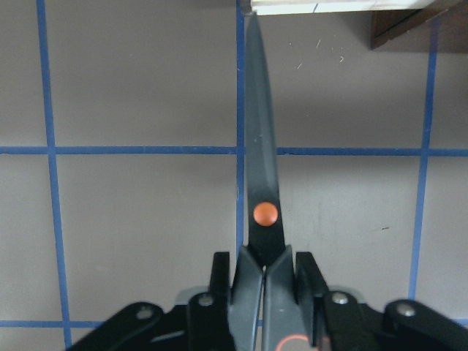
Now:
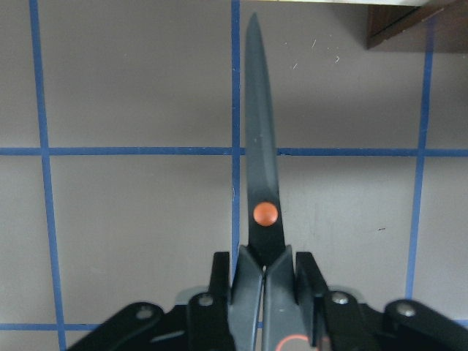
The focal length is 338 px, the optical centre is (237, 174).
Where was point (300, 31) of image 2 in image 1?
[305, 31]
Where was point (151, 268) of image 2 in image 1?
[155, 266]
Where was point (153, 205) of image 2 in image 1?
[158, 203]
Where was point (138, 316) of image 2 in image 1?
on the gripper
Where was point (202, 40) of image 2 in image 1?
[207, 40]
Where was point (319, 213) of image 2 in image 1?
[322, 213]
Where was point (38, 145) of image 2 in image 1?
[44, 144]
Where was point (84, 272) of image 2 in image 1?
[90, 270]
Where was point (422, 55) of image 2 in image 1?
[426, 55]
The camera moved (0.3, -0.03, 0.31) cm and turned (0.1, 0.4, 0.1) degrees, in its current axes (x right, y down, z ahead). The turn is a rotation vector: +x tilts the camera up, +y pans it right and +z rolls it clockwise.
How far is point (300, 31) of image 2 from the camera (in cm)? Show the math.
Match in image 1: (305, 31)
Lens distortion: small
Without the rotation = (305, 31) rotated by (-0.1, -0.4, -0.1) degrees = (302, 32)
Shift in x = 302 − 300 = 2 px, too small to triangulate
Depth ≈ 41.8 cm
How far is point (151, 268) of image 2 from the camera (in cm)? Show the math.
Match in image 1: (155, 266)
Lens distortion: small
Without the rotation = (155, 266) rotated by (-0.1, -0.4, -0.1) degrees = (153, 267)
Shift in x = 153 − 151 = 2 px, too small to triangulate
Depth ≈ 45.1 cm
